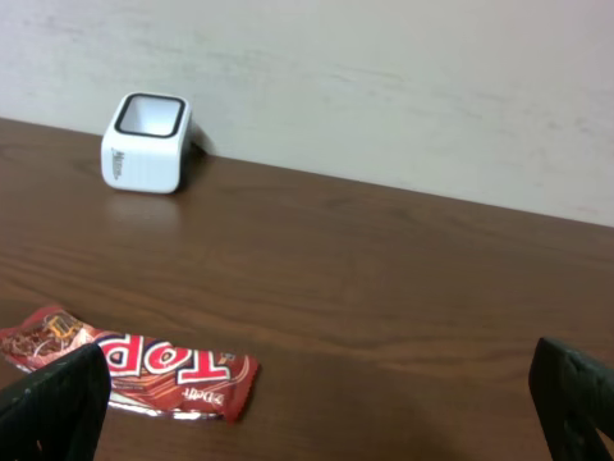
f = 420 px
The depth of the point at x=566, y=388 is 0.082 m.
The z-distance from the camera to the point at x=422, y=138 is 0.570 m.
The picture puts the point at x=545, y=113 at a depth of 0.537 m.
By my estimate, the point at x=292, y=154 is 0.600 m from the camera.
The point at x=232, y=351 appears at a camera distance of 0.309 m.
